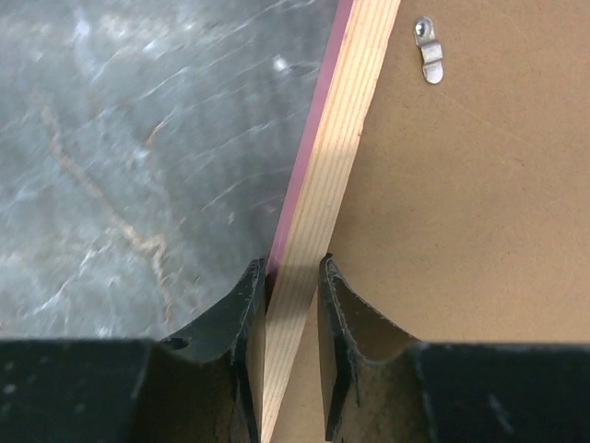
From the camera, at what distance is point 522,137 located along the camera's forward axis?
0.519 ft

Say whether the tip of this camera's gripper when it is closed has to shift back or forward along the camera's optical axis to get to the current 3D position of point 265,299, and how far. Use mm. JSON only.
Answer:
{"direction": "back", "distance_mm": 48}

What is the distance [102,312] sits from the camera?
0.150m

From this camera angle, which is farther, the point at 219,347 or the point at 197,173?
the point at 197,173

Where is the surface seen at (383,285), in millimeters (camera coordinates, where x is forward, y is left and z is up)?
(165, -37, -27)

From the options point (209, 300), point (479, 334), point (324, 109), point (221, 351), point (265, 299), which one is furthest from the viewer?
point (479, 334)

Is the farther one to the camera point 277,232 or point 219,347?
point 277,232

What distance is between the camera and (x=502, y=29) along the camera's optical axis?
0.476 ft

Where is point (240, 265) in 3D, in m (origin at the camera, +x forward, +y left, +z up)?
(0.156, 0.021, -0.017)

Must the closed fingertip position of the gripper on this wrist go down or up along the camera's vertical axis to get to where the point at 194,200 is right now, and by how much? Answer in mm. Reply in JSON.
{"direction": "up", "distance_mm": 25}

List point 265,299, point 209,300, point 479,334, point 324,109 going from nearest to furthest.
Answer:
point 265,299 < point 324,109 < point 209,300 < point 479,334

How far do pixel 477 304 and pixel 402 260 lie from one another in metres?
0.045

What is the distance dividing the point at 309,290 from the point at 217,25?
0.097 metres

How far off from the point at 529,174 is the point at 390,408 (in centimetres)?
15.7

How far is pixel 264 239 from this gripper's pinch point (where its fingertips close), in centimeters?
1.7

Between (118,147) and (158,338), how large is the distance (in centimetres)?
7.4

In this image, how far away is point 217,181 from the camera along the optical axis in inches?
5.79

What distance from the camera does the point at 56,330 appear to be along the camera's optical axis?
14.8cm

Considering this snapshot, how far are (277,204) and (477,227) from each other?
3.31 inches

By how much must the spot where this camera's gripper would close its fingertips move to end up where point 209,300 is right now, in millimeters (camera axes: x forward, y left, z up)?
(8, 33, -14)

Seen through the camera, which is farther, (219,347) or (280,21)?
(280,21)

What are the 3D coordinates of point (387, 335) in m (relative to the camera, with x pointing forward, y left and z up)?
(0.078, -0.018, -0.022)

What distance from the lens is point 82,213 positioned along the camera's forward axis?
14.0 cm

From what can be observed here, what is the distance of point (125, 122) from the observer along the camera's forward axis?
13.6 cm

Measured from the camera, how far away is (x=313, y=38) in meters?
0.142

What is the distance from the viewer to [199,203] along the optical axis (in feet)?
0.484

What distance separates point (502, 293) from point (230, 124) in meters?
0.140
